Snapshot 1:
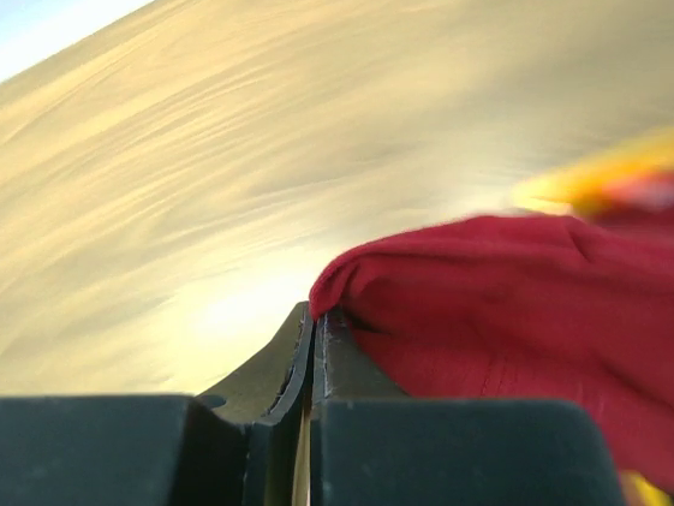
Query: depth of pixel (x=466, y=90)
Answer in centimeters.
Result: 42.2
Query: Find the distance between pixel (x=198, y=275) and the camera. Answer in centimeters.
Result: 49.3
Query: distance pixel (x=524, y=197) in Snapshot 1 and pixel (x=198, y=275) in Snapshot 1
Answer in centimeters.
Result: 32.4
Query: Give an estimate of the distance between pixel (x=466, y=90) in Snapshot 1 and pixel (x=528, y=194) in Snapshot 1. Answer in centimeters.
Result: 10.7
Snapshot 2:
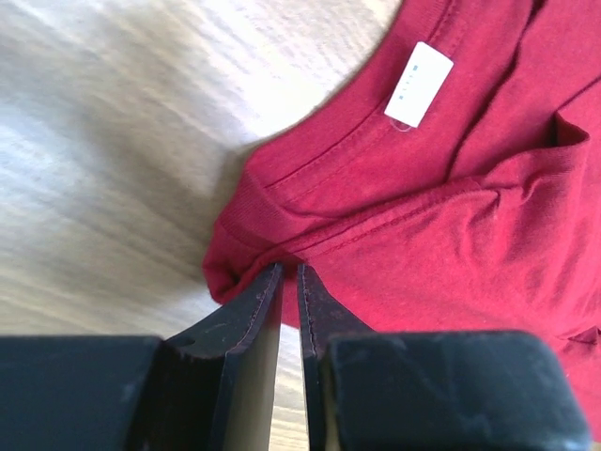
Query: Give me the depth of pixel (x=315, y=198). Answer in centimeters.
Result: 14.4
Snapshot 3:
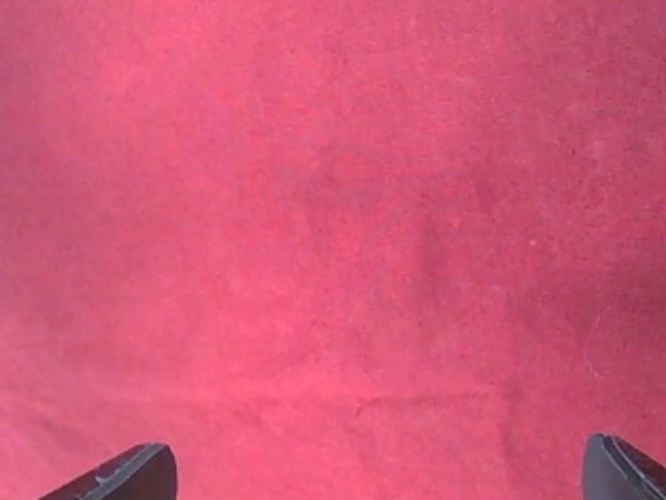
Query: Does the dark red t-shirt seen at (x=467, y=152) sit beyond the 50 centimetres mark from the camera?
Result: no
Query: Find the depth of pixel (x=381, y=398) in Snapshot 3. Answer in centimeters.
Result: 25.4
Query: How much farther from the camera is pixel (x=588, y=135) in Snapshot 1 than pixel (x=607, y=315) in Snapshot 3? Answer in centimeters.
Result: 19.2
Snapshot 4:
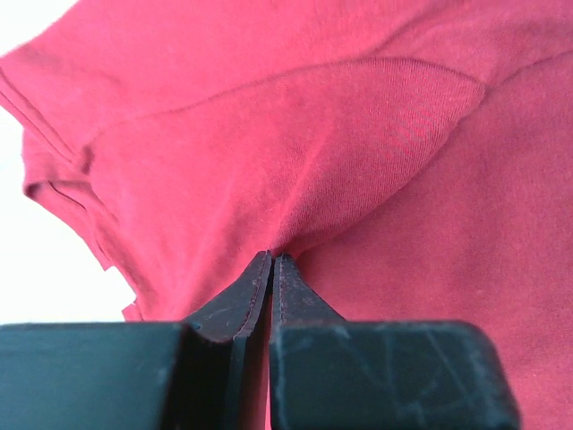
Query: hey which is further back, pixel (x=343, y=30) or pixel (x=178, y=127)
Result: pixel (x=178, y=127)
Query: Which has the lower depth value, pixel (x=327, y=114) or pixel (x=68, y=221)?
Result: pixel (x=327, y=114)
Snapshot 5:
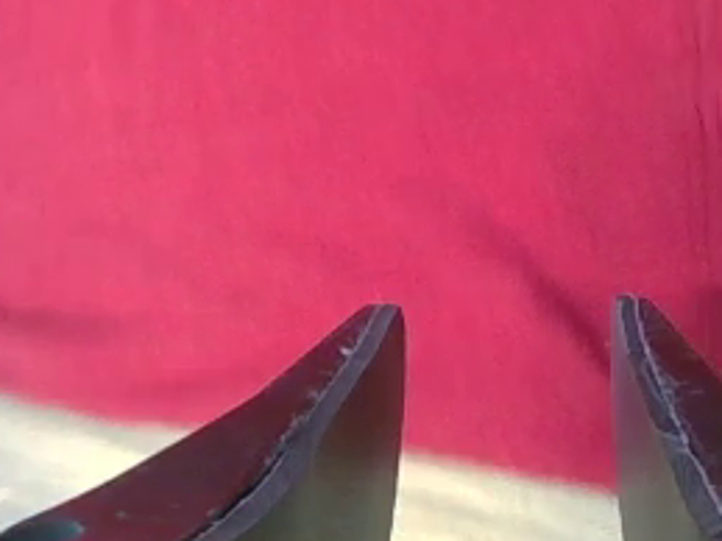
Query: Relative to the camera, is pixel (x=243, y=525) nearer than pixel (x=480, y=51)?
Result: yes
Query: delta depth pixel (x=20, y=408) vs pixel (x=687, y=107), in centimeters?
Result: 24.6
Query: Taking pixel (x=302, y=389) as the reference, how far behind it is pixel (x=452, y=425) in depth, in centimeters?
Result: 11.6
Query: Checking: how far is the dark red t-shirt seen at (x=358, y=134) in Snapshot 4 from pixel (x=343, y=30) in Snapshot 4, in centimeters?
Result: 3.9
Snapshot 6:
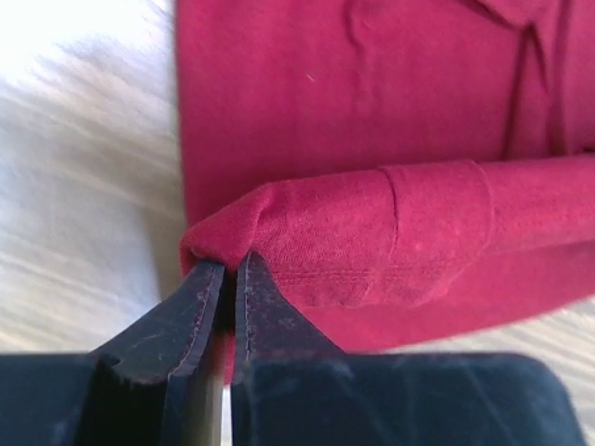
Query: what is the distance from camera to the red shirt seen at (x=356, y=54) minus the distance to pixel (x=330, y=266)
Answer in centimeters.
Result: 7.0
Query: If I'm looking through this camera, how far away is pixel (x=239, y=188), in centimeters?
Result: 21.5
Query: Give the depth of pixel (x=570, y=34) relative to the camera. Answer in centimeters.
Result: 25.8
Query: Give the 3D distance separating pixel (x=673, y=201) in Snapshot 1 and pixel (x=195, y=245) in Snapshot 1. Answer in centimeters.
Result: 42.2
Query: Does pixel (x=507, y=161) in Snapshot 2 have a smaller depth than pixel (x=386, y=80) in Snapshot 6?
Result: yes
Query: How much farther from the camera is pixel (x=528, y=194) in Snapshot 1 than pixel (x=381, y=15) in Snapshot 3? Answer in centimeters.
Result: 19.0
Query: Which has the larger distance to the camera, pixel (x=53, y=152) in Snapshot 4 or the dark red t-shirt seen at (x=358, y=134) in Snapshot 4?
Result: pixel (x=53, y=152) in Snapshot 4
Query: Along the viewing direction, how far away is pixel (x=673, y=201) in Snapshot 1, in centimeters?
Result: 34.4
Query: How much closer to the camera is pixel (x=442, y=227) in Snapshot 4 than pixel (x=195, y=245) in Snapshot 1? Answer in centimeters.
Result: 35.6
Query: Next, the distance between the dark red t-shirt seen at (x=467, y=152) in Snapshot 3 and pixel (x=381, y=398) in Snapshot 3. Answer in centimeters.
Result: 8.2
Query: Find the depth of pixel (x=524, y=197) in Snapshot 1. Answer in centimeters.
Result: 40.8
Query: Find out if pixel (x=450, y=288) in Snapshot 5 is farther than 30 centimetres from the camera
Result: no
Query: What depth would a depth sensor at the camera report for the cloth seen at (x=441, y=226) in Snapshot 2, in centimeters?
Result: 16.7
